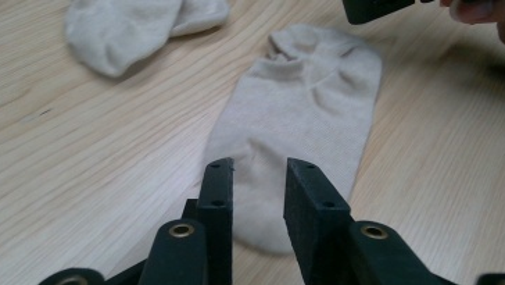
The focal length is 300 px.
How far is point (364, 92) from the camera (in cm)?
19.9
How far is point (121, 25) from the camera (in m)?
0.190
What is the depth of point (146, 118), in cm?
17.0
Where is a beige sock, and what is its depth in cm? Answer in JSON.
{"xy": [298, 111], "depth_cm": 18.5}
